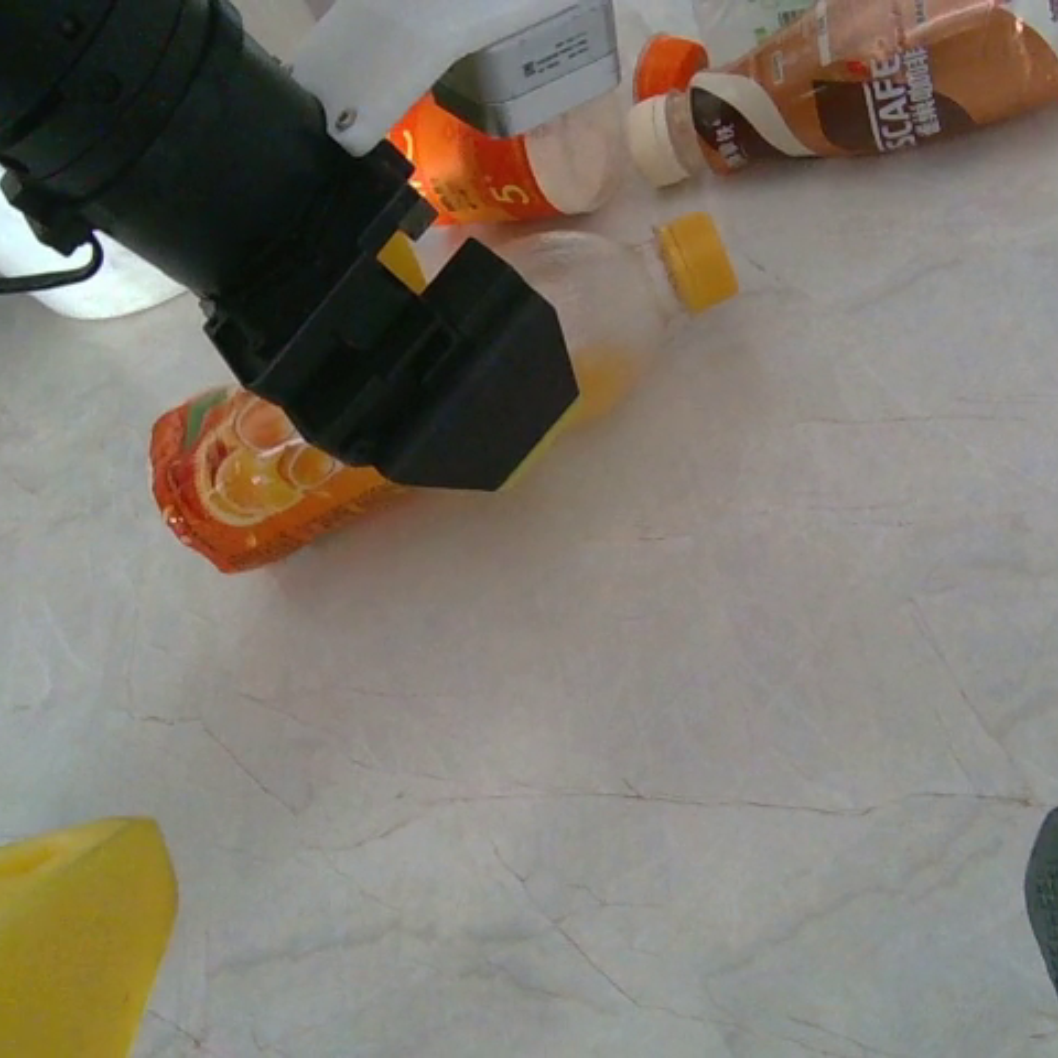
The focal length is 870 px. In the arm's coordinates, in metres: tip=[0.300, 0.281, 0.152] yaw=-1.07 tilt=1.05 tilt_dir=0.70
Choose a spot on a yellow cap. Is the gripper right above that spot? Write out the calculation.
Yellow cap: pixel (693, 247)
Going straight down, the gripper lands at: (797, 974)
Gap right in the image: about 0.000 m
Gap up in the image: about 0.209 m
Image right, in the arm's axes = (cos(yaw), sin(yaw)) = (cos(-1.07), sin(-1.07)) = (0.480, -0.877)
Image up, in the arm's axes = (-sin(yaw), cos(yaw)) = (0.877, 0.480)
Move = gap right * image right + gap up * image up = 0.000 * (0.480, -0.877) + 0.209 * (0.877, 0.480) = (0.183, 0.100) m
Target = tip + move = (0.300, 0.281) + (0.183, 0.100) = (0.483, 0.381) m
Distance to move = sqrt(0.183^2 + 0.100^2) = 0.209 m
Lined up (within 0.02 m)? 0.209 >= 0.02, so no
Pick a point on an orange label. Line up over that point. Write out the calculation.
Orange label: pixel (247, 494)
Going straight down, the gripper lands at: (797, 974)
Gap right in the image: about -0.151 m
Gap up in the image: about 0.141 m
Image right, in the arm's axes = (cos(yaw), sin(yaw)) = (cos(-1.07), sin(-1.07)) = (0.480, -0.877)
Image up, in the arm's axes = (-sin(yaw), cos(yaw)) = (0.877, 0.480)
Move = gap right * image right + gap up * image up = -0.151 * (0.480, -0.877) + 0.141 * (0.877, 0.480) = (0.051, 0.200) m
Target = tip + move = (0.300, 0.281) + (0.051, 0.200) = (0.351, 0.481) m
Distance to move = sqrt(0.051^2 + 0.200^2) = 0.206 m
Lined up already (within 0.02 m)? 0.206 >= 0.02, so no
